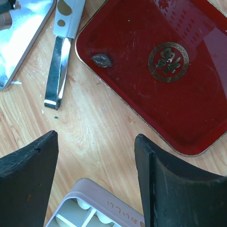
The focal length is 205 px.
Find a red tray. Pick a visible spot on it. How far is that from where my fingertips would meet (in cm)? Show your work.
Where the fingertips would meet: pixel (95, 136), depth ≈ 14.9 cm
Red tray: pixel (189, 70), depth ≈ 28.3 cm
Forward = object depth - fingertip depth = 28.3 - 14.9 = 13.4 cm
Right of the fingertips ≈ 12.6 cm
Down from the fingertips ≈ -7.6 cm
Distance = sqrt(forward^2 + right^2 + down^2) = sqrt(13.4^2 + 12.6^2 + (-7.6)^2) = 19.9 cm
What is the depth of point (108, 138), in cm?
31.7
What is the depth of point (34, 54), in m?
0.324
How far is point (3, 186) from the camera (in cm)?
7.0
